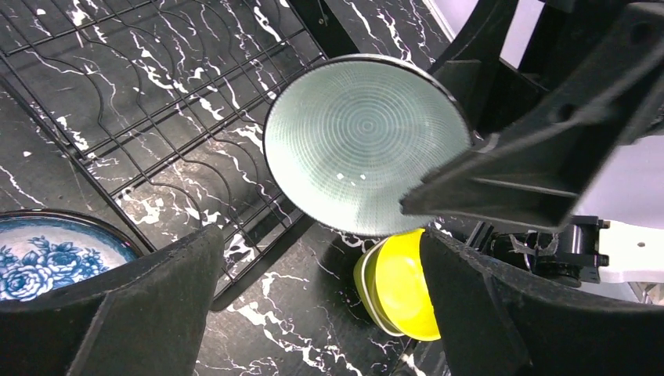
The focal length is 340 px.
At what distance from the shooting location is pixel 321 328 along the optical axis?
36.7cm

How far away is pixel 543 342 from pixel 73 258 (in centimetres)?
26.1

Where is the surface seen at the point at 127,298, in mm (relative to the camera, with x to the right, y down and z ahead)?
(-46, 25, 78)

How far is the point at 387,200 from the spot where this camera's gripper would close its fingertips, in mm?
60

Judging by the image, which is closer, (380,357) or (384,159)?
(384,159)

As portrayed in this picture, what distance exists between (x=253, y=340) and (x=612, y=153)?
31.3 centimetres

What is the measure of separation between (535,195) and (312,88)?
0.123 m

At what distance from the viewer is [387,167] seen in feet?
0.613

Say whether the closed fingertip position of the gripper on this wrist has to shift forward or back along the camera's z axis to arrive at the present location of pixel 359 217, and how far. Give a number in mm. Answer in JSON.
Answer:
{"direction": "forward", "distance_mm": 54}

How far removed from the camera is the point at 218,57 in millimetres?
360

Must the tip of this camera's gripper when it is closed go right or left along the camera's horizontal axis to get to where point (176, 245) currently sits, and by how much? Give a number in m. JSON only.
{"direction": "left", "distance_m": 0.048}

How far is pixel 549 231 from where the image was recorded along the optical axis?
0.169m

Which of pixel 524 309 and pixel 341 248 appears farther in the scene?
pixel 341 248

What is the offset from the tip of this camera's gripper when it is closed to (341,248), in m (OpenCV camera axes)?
(0.021, 0.049, 0.247)

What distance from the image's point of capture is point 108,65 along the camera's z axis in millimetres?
306

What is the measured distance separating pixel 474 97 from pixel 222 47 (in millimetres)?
272

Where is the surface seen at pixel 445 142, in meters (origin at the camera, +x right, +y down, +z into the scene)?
(0.058, -0.024, 0.164)

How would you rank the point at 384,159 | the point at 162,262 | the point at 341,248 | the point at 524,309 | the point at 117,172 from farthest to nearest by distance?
the point at 341,248
the point at 117,172
the point at 384,159
the point at 162,262
the point at 524,309

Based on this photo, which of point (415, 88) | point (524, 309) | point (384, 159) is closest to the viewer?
point (524, 309)

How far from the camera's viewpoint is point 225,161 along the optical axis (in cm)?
34.6

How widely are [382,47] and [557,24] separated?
33.3 centimetres

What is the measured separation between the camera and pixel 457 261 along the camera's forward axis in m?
0.108

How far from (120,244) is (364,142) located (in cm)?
15.4

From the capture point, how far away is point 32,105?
273 millimetres

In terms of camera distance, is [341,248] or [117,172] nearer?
[117,172]

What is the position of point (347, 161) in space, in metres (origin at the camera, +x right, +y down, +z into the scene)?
(0.012, -0.017, 0.193)

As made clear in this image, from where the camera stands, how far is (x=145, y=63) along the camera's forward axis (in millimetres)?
322
